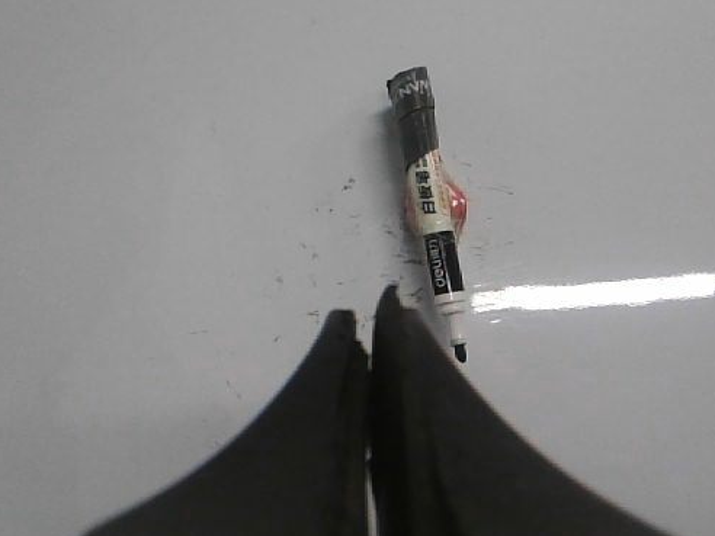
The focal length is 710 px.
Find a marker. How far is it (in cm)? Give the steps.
Location: (436, 199)
Endpoints: (413, 69), (462, 360)
Size in the image = √((462 − 413)² + (360 − 69)²) = 295 px
Real size ≈ 13.6 cm
Depth = focal length × real size / size in the image = 710 × 13.6 / 295 = 32.7 cm
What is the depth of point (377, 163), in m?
0.358
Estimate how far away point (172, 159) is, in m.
0.365
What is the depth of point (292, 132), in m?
0.364
